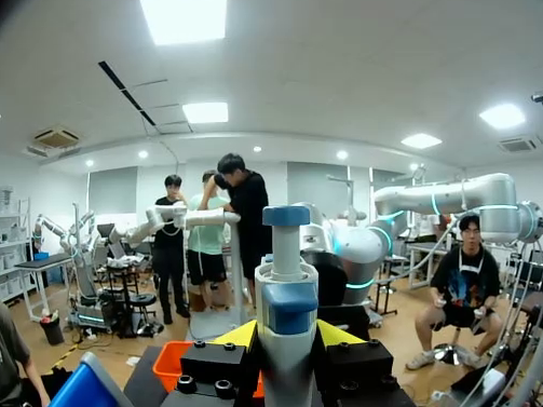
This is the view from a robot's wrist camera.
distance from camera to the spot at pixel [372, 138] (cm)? 392.6 cm.
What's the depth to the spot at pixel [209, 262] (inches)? 98.3 in.
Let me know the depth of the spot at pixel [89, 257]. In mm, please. 2101 mm.
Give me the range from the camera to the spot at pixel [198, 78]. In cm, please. 208.3 cm.
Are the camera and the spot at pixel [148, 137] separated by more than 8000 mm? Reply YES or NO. NO.
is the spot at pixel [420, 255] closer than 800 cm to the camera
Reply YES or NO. YES.
